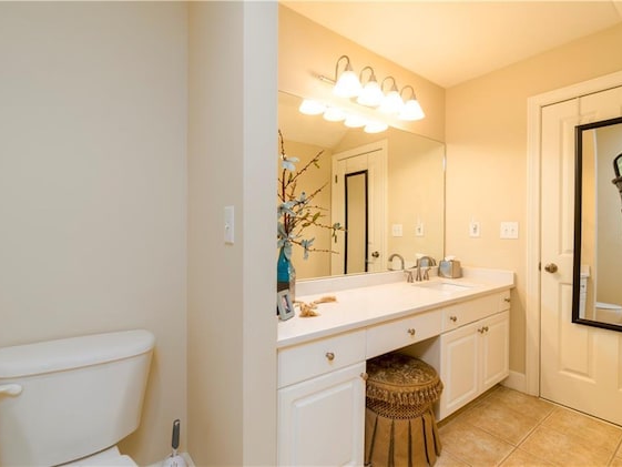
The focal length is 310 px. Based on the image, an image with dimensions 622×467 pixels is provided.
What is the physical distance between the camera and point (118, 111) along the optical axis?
4.22 feet

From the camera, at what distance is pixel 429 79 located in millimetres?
2423

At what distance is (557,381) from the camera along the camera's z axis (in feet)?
6.67

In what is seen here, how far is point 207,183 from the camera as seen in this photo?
1224 millimetres

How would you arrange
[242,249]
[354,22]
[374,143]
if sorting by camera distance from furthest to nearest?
[374,143] > [354,22] > [242,249]

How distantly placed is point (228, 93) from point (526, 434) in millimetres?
2300

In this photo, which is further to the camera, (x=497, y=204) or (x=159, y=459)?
(x=497, y=204)

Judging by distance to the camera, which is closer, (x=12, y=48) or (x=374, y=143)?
(x=12, y=48)

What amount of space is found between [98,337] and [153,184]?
66 centimetres

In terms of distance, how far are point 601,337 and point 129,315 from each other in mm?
2633

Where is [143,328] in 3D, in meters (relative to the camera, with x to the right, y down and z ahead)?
(-0.73, 0.42, 1.35)

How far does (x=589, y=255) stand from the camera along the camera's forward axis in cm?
189

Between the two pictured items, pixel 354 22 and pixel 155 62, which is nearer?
pixel 155 62

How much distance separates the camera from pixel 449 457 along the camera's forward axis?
5.10ft

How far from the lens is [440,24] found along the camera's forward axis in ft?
5.86

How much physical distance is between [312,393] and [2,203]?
51.2 inches

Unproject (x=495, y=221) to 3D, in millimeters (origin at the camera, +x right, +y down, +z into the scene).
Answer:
(1381, -91, 2292)

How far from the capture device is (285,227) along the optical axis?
1.41 m

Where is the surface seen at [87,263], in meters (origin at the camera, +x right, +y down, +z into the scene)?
(-0.89, 0.12, 1.24)

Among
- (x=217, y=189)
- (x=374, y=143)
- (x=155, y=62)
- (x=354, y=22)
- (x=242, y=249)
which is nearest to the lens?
(x=242, y=249)

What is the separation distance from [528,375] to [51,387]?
2675mm

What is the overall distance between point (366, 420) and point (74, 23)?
6.89 ft

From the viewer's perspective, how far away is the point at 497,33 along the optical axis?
6.14 feet
